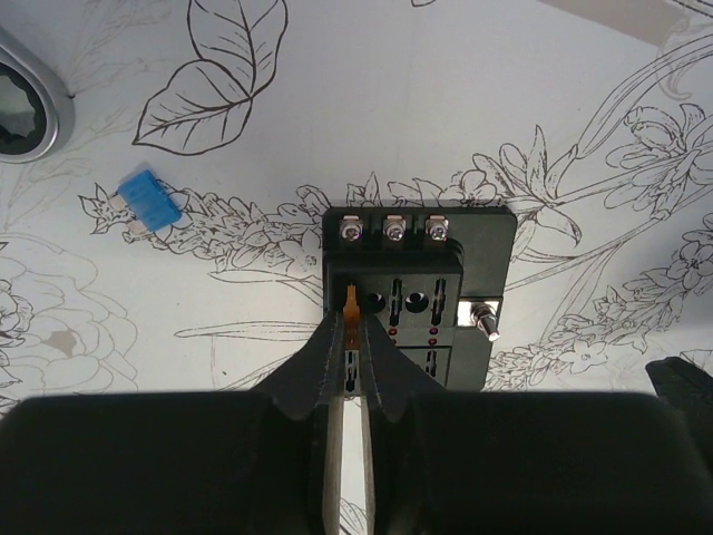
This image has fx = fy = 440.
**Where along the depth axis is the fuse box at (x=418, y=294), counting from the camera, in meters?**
Estimated at 0.156 meters.

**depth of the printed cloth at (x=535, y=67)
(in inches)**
The camera is 5.4 inches from the printed cloth at (x=535, y=67).

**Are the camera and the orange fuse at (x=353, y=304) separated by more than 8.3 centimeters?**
Yes.

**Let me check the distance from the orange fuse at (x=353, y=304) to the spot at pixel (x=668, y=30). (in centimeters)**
approx 13.2 centimeters

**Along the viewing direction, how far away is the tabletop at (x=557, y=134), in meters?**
0.149 meters, roughly.

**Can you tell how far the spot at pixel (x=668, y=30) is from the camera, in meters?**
About 0.136 meters.

